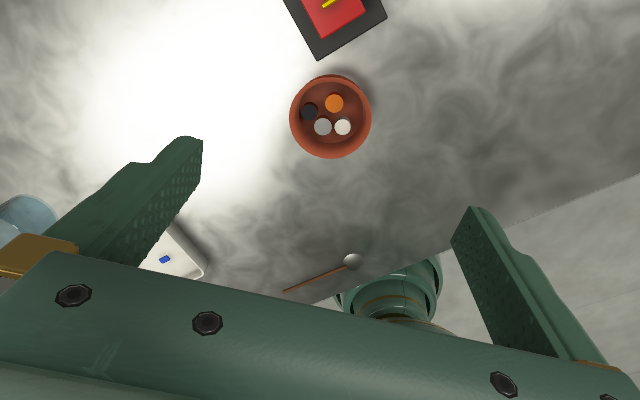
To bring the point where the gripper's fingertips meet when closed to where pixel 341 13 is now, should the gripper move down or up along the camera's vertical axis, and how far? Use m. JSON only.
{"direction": "up", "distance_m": 0.185}

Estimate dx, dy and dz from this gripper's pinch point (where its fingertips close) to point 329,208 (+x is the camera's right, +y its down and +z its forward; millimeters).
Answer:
(8, 15, 375)

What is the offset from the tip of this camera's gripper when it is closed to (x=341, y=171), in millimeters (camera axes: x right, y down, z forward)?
(24, -36, 346)

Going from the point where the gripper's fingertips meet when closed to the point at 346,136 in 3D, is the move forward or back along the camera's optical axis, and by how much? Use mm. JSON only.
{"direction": "forward", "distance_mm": 318}

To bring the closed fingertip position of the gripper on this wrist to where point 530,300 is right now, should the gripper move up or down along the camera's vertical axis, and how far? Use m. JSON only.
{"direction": "down", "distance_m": 0.032}

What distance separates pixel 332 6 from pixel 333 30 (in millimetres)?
22

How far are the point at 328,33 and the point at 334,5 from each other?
1.03 inches

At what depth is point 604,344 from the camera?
1809 mm

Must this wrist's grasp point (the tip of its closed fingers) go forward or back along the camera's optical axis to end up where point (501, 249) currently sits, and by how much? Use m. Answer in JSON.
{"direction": "back", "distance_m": 0.026}

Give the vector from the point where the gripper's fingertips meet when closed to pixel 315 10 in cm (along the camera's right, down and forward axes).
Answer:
(-1.0, -18.8, 21.2)

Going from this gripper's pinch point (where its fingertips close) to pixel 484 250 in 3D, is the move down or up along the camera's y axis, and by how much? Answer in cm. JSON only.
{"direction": "down", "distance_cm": 2.1}

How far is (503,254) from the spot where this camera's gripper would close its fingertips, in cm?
6.7

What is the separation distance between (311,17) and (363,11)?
0.172ft

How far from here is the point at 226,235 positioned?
56.0cm

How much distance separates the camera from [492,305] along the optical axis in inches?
4.72

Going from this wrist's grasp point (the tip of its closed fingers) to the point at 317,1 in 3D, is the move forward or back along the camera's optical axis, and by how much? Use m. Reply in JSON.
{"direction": "forward", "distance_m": 0.208}

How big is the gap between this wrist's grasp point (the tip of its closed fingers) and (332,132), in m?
0.328

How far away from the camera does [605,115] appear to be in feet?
1.459

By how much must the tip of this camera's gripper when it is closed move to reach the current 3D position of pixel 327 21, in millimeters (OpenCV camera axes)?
(2, -179, 216)

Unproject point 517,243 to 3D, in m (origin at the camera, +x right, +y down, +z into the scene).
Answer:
(0.842, 0.186, 1.547)
